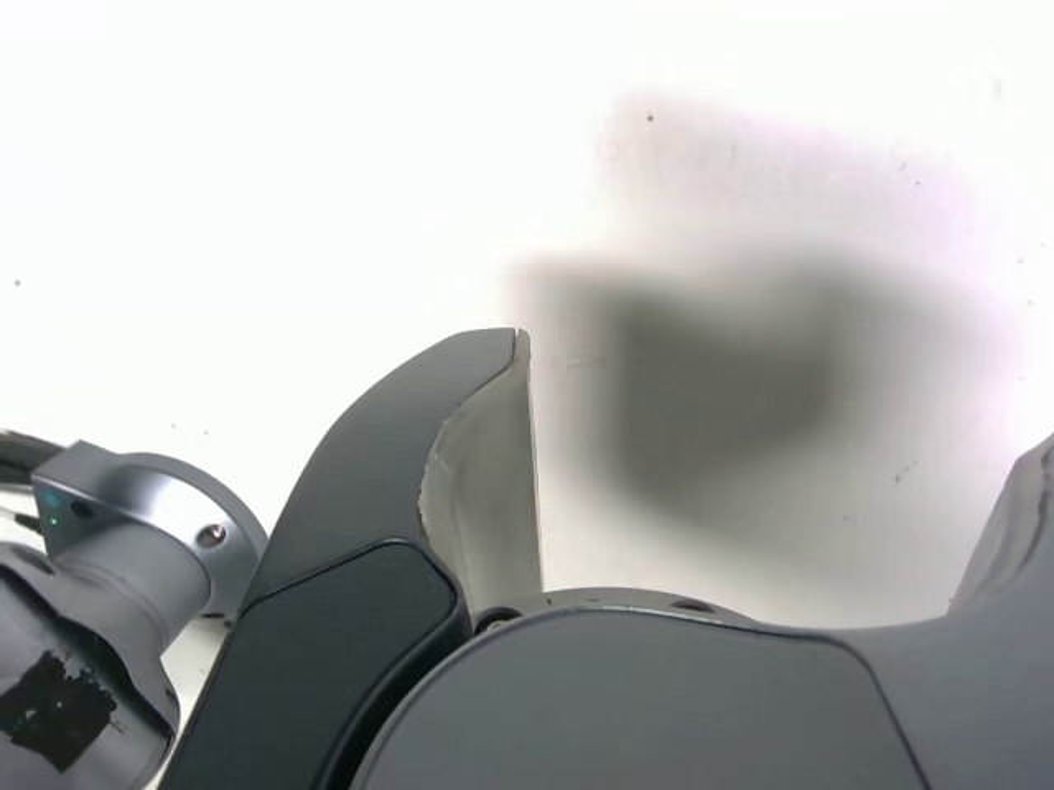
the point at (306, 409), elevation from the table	0.0 in
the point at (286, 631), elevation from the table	7.0 in
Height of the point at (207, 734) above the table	7.4 in
